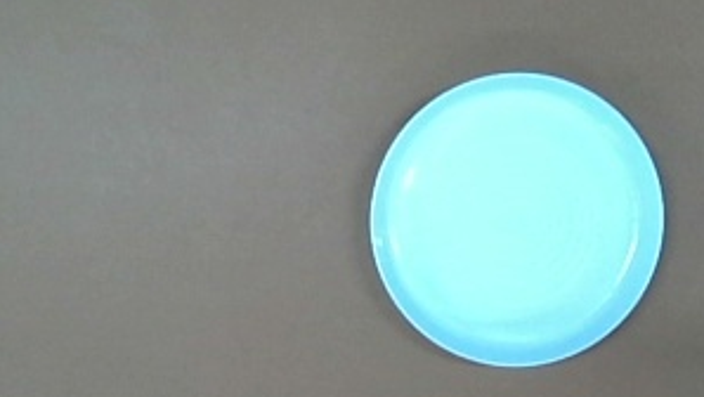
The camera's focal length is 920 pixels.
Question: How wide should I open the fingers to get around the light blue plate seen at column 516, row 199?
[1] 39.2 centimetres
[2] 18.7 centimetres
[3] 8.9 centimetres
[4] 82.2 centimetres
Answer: 2

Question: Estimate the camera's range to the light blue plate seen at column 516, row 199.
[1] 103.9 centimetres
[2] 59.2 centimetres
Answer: 2

